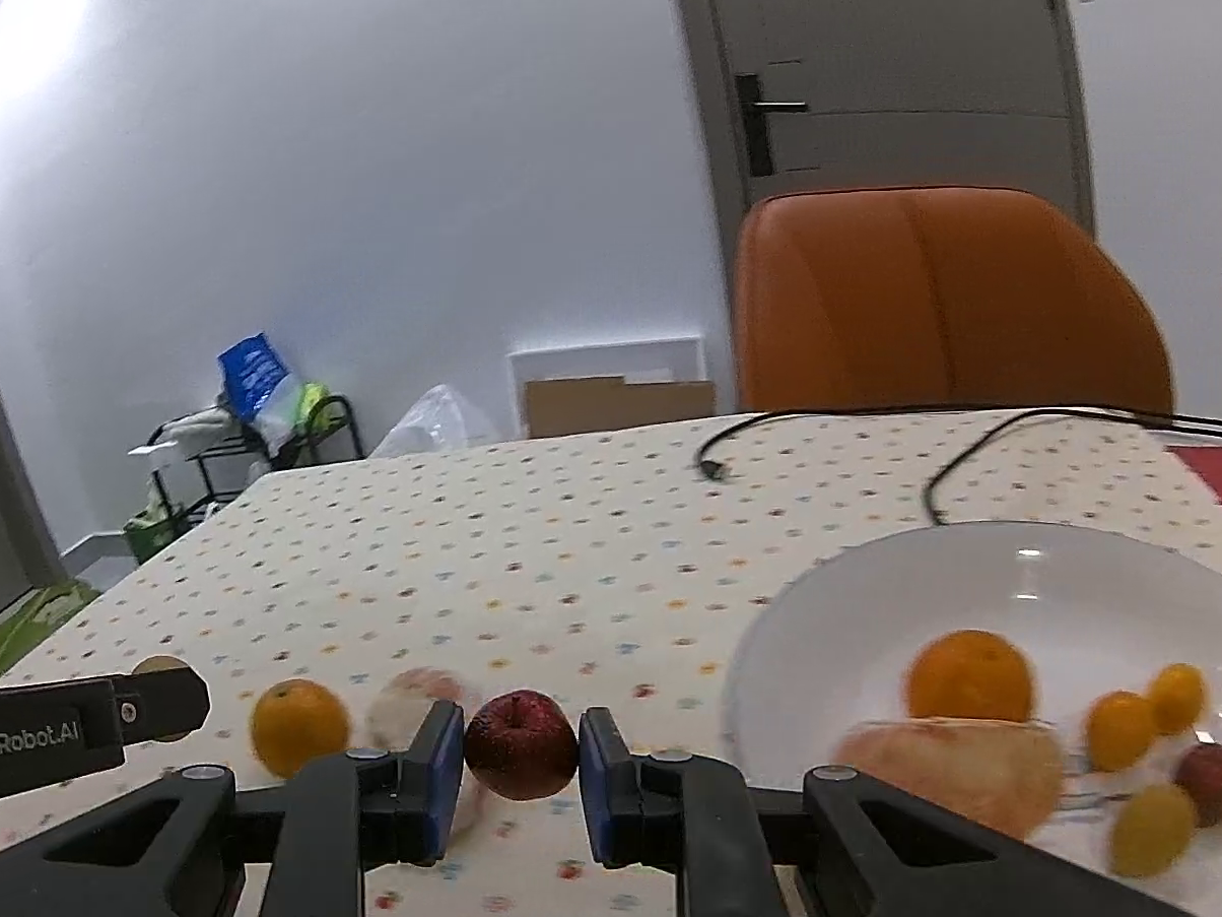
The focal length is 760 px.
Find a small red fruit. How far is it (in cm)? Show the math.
Location: (518, 741)
Endpoints: (478, 777), (565, 719)
Apparent size = √((565 − 478)² + (777 − 719)²) = 105 px
Physical size ≈ 1.8 cm
Depth = focal length × physical size / apparent size = 760 × 1.8 / 105 = 13.0 cm
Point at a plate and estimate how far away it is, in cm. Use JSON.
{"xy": [1099, 608], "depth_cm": 22.3}
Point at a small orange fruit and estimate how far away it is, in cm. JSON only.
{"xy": [298, 723], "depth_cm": 25.7}
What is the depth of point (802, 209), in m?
0.584
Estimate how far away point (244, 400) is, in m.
1.802
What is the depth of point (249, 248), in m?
1.845
